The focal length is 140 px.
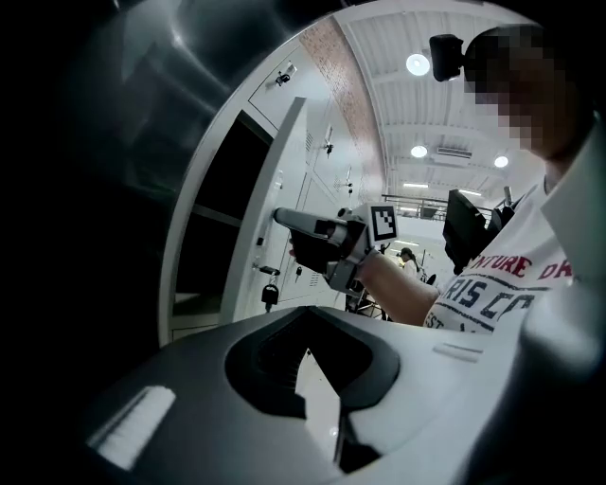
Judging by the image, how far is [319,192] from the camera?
52.3cm

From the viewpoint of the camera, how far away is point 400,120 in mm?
3090

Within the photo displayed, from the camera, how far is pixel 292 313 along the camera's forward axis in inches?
3.59

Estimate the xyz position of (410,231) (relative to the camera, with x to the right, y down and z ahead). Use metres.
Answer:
(4.010, -0.343, 4.654)

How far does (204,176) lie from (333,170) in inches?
21.02

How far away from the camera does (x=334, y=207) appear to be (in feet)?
2.154

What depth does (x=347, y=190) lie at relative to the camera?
0.782 meters

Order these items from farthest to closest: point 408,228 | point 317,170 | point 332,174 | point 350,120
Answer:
point 408,228
point 350,120
point 332,174
point 317,170

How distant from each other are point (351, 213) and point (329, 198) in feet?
1.296

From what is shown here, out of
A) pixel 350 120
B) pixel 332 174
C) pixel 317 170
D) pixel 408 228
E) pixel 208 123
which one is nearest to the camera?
pixel 208 123

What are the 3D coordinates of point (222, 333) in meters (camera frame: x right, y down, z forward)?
(-0.042, 0.048, 0.060)

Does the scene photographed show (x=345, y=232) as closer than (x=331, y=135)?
Yes

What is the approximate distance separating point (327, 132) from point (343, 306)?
1.430 m

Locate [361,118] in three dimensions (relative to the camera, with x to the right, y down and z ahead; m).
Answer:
(1.120, -2.388, 2.181)

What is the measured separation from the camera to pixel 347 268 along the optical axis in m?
0.203

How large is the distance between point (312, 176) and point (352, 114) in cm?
242.6

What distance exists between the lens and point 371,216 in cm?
18.7

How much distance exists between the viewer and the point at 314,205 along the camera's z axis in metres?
0.510

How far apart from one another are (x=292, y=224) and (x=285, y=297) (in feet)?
1.097

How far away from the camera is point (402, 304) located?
7.62 inches

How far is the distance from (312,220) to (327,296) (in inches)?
27.02

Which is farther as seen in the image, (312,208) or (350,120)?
(350,120)

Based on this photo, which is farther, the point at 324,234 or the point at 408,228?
the point at 408,228
